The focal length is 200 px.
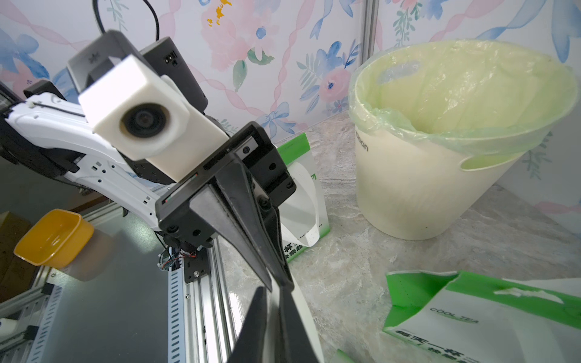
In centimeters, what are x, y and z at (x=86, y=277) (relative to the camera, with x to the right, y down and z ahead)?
(-57.7, 27.0, 61.3)

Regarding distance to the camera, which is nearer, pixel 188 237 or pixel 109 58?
pixel 109 58

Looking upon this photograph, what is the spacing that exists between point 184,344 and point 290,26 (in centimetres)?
82.3

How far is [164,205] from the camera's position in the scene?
147 millimetres

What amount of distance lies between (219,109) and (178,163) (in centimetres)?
59.8

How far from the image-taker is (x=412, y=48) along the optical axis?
1.304ft

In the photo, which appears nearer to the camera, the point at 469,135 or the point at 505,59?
the point at 469,135

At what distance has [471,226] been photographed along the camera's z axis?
1.505ft

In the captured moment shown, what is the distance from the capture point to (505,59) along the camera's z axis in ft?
1.09

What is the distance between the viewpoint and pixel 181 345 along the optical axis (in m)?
0.45

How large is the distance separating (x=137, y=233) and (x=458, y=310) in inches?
31.58

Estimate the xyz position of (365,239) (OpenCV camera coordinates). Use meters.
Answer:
(0.212, 0.131, 0.494)

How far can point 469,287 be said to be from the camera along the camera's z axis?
0.586ft

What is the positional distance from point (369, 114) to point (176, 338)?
0.58 m

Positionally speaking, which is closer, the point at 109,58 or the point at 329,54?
the point at 109,58

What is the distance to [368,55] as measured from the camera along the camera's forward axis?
0.73 meters

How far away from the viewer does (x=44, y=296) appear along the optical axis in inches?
23.83
